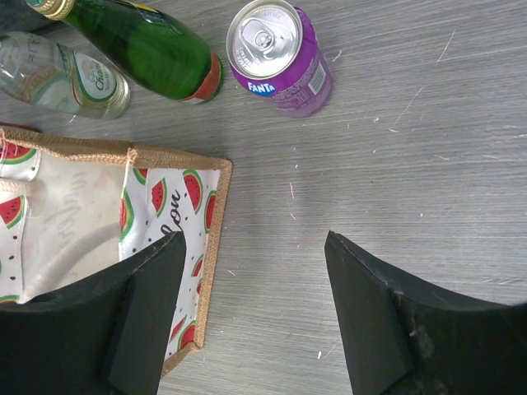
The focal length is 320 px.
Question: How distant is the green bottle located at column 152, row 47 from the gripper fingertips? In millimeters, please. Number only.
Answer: 192

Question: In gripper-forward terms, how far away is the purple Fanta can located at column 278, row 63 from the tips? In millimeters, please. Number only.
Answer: 126

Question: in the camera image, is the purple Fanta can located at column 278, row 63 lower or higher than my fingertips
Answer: higher

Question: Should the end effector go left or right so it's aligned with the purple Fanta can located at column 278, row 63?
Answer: right

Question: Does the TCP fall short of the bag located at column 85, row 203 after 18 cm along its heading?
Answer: no

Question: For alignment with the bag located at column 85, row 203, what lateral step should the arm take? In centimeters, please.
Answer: left 18

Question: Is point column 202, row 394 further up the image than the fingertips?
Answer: no

